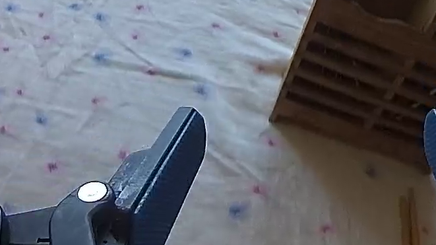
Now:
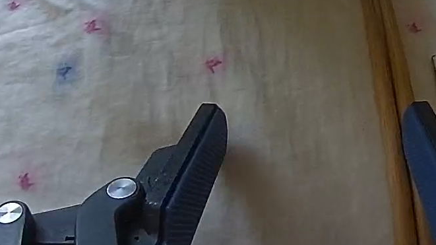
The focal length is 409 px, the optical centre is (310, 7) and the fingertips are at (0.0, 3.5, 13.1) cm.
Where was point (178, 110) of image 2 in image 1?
out of view
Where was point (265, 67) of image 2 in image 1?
[350, 236]
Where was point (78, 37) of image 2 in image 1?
[247, 193]
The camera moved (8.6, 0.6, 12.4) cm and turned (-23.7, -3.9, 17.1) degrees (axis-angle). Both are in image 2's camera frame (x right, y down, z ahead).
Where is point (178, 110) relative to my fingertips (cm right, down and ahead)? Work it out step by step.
Same point in image 1: out of view, so can't triangulate
Estimated depth ~ 12.8 cm
Right of the camera ~ -4.4 cm
Down from the camera ~ 3.4 cm
Offset = (right, down, depth) - fingertips = (-4.4, 3.4, 12.8) - (0.0, 3.5, 13.1) = (-4.4, -0.1, -0.3) cm
Between the fingers? maybe
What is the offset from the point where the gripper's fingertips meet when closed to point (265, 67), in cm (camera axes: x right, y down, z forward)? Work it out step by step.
Same point in image 1: (350, 236)
Lens distortion: too large to triangulate
Estimated depth ~ 14.1 cm
Right of the camera = (x - centre x) * depth / focal length = (265 - 310) * 14.1 / 409 = -1.6 cm
Down from the camera = (y - centre y) * depth / focal length = (67 - 7) * 14.1 / 409 = 2.1 cm
Offset = (right, down, depth) - fingertips = (-1.6, 2.1, 14.1) - (0.0, 3.5, 13.1) = (-1.6, -1.4, 1.0) cm
Between the fingers? maybe
